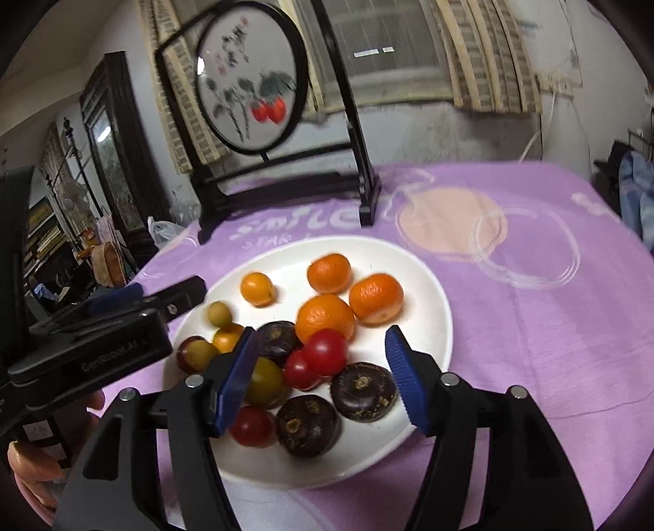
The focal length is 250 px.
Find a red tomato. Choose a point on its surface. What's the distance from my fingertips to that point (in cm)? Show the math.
Where the fingertips would meet: pixel (326, 335), depth ≈ 12.9 cm
Red tomato: pixel (327, 353), depth ≈ 15.0 cm
Forward = object depth - fingertip depth = 15.0 - 12.9 = 2.1 cm
Right of the fingertips ≈ 0.1 cm
Down from the fingertips ≈ 1.7 cm
Straight-line distance = √(forward² + right² + down²) = √(2.1² + 0.1² + 1.7²) = 2.7 cm
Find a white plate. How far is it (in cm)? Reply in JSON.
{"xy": [441, 327], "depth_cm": 15.4}
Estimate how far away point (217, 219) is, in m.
0.52
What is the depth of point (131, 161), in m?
1.05
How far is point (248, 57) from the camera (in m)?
0.28
